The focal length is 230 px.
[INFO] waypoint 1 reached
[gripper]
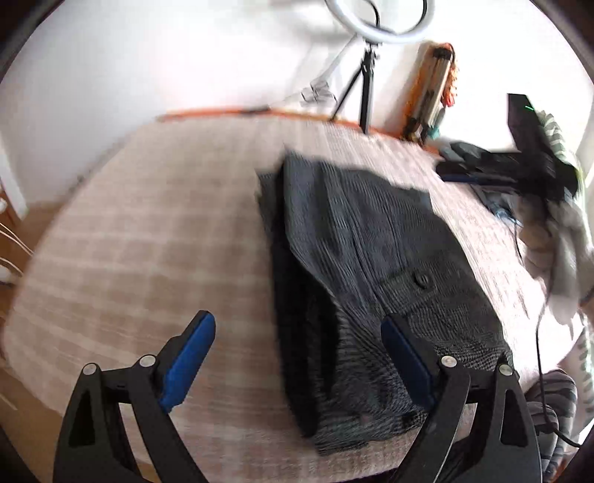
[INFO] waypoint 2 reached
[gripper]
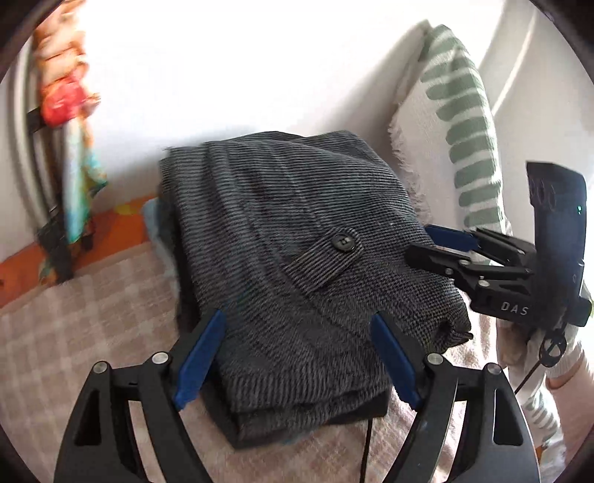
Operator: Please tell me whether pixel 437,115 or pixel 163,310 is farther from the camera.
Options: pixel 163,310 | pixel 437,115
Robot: pixel 437,115
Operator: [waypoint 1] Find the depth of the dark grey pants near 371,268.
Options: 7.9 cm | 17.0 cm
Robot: 17.0 cm
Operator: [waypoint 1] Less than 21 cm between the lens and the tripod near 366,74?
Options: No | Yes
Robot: No
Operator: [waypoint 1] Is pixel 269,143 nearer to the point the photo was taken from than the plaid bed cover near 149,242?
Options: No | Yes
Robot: No
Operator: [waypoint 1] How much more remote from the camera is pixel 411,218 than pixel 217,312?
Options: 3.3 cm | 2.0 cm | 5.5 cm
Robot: 5.5 cm
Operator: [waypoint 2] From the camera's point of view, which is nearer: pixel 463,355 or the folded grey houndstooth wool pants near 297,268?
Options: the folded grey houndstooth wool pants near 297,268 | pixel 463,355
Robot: the folded grey houndstooth wool pants near 297,268
